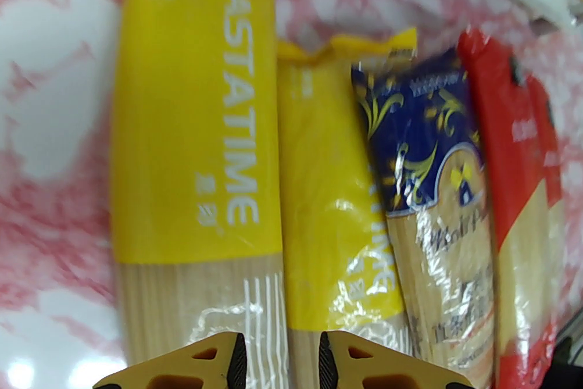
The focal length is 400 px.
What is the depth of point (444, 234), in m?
0.183
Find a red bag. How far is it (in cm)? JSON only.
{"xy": [525, 303], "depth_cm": 20.0}
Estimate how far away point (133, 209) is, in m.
0.155
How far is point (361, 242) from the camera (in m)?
0.189
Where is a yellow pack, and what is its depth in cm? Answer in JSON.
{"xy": [195, 147], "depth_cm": 16.9}
